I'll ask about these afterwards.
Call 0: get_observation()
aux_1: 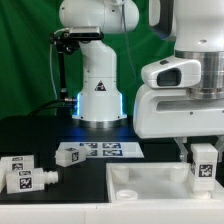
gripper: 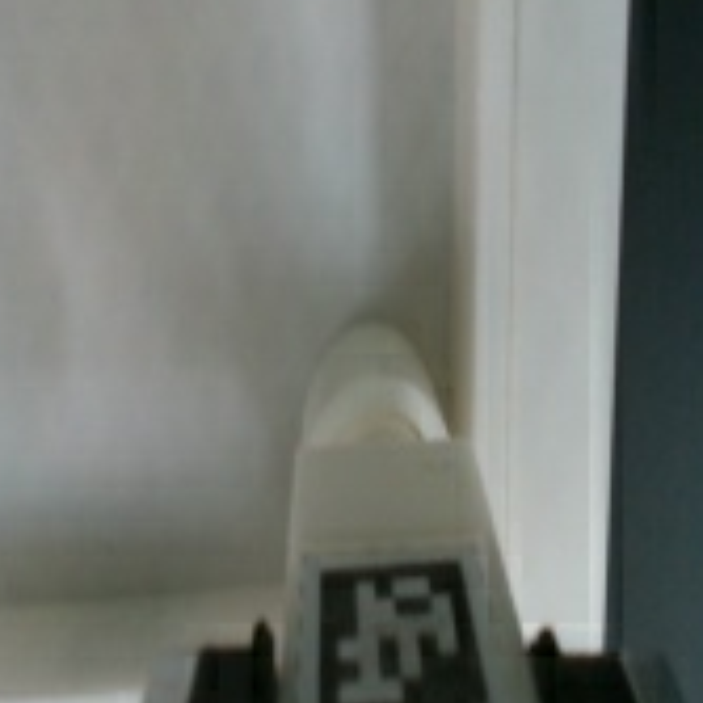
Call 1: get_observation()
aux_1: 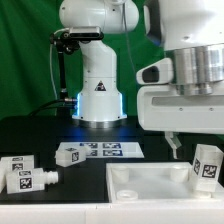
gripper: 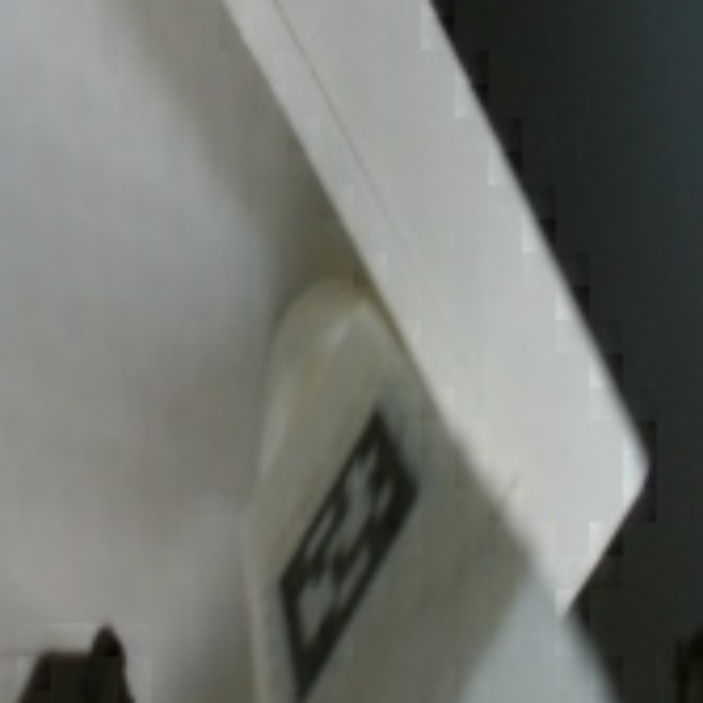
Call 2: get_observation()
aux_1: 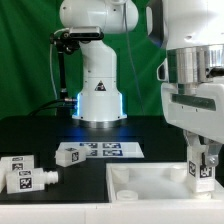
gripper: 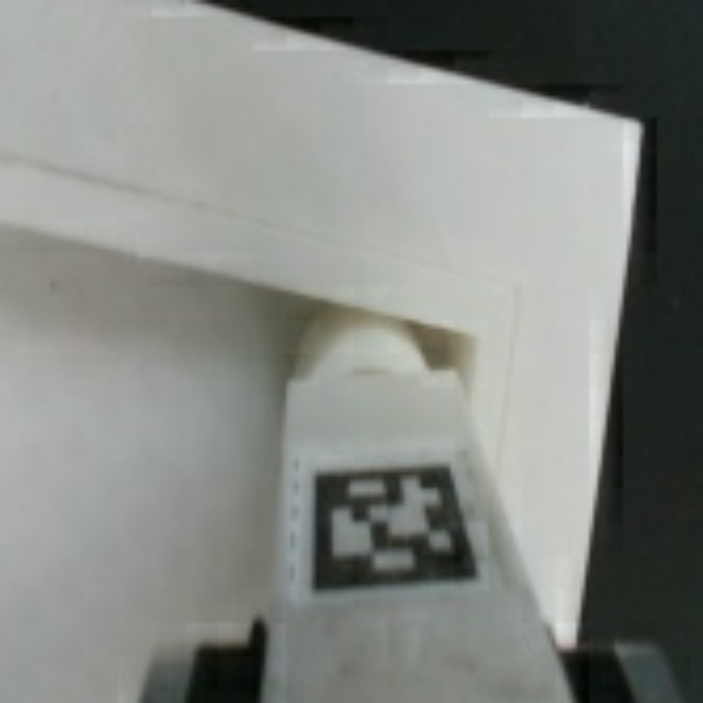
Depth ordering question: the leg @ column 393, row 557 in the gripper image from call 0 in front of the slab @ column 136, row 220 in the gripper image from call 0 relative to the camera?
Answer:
Yes.
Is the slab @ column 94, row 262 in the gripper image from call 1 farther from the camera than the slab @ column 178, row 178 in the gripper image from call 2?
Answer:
Yes.
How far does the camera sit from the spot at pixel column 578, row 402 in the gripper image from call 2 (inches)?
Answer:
5
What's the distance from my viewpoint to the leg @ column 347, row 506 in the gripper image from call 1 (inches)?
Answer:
4
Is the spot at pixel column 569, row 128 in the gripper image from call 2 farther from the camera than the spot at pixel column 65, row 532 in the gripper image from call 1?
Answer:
No.
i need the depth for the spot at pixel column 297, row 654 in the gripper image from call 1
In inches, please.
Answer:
4
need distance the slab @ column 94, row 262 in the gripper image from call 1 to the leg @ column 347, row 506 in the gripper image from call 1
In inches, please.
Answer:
3
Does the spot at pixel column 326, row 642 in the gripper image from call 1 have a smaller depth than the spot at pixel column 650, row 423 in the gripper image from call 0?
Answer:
Yes.
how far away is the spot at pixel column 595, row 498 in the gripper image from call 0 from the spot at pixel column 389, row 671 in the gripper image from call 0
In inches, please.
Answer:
3
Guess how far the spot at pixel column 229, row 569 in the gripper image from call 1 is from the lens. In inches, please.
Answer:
6
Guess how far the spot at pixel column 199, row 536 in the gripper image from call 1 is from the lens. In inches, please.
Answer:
6
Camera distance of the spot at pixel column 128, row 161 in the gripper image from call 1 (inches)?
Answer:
6
